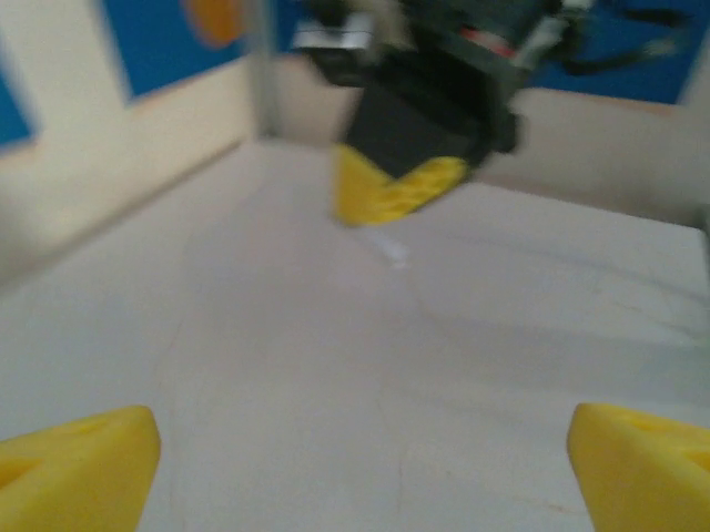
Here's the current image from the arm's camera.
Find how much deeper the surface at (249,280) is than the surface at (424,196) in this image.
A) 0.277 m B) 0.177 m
A
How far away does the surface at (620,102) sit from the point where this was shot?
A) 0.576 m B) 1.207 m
A
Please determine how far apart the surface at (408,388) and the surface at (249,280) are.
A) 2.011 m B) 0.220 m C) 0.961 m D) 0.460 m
B
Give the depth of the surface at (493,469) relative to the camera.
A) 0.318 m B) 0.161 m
A
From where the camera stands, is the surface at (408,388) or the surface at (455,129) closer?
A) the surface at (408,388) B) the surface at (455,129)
B
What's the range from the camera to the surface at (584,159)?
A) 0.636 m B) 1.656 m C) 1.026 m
A
